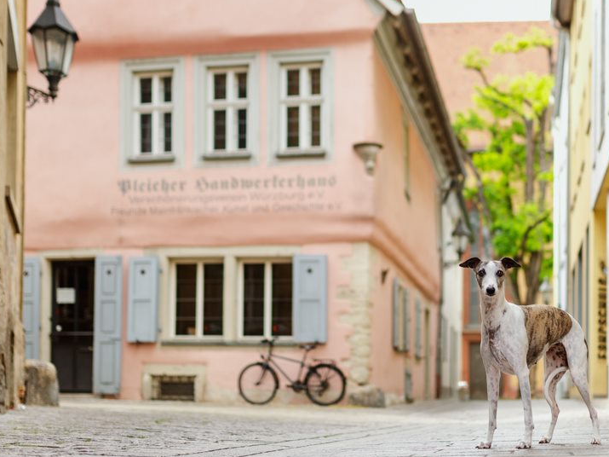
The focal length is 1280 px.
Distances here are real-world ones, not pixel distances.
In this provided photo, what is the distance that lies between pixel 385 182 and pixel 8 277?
38.1ft

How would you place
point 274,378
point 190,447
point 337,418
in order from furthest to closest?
1. point 274,378
2. point 337,418
3. point 190,447

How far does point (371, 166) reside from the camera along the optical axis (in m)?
20.1

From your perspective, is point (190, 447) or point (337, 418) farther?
point (337, 418)

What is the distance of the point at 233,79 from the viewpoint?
21.1 meters

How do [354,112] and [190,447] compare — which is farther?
[354,112]

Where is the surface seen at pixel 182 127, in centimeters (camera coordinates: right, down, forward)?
(-198, -164, 2090)

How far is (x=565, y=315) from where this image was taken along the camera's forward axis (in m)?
6.58

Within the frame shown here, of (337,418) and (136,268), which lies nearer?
(337,418)

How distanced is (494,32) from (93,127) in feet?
108

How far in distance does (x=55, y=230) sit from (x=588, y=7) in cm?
956

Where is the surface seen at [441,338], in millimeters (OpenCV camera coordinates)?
(3716, 2989, 34732)

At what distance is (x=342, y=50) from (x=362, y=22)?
0.56 metres

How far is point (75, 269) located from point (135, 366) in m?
2.13

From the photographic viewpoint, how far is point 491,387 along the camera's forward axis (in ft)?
20.7

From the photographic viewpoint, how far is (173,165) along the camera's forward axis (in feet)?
68.5

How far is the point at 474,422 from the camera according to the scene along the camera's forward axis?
12.5 m

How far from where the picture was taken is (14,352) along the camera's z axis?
447 inches

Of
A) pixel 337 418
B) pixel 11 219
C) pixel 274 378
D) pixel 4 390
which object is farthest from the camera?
pixel 274 378

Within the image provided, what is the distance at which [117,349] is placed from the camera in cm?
2073

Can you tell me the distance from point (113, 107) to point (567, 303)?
12022mm

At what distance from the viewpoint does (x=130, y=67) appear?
70.3 ft

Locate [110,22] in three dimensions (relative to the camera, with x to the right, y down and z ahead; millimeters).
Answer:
(-3245, -3439, 21479)
